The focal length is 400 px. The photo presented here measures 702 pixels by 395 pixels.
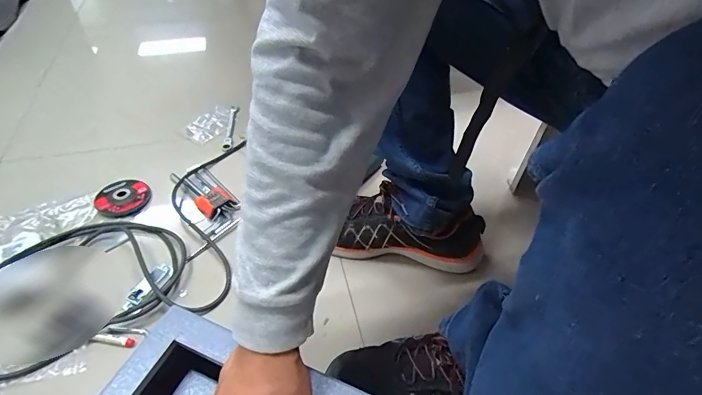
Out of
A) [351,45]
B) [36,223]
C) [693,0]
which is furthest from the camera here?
[36,223]

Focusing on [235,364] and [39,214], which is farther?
[39,214]

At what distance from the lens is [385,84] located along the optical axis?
313 mm

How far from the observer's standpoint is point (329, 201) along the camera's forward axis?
1.042 feet

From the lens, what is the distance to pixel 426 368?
1.491 feet

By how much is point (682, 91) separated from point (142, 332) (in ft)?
2.033

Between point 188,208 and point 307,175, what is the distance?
1.720 ft

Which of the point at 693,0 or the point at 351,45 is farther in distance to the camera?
the point at 351,45

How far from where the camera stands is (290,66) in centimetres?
28.2

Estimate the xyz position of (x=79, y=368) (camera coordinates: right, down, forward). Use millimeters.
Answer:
(-352, 222, 519)

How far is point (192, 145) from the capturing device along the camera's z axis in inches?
32.64

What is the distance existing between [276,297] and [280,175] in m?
0.094

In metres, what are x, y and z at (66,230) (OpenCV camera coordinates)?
(-0.456, 0.054, 0.641)

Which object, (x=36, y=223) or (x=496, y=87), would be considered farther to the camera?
(x=36, y=223)

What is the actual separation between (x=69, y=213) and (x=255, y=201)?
1.776 ft

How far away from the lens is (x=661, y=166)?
17.1cm

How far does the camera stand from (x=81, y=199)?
0.700 meters

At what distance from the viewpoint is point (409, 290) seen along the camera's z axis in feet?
2.124

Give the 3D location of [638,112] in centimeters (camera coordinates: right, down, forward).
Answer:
(12.8, -3.8, 17.8)

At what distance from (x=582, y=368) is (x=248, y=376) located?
9.16 inches

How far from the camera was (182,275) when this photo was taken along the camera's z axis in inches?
24.24

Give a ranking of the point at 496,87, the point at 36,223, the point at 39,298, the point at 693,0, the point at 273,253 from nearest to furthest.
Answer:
1. the point at 693,0
2. the point at 273,253
3. the point at 496,87
4. the point at 39,298
5. the point at 36,223

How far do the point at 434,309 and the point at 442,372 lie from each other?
0.205 metres
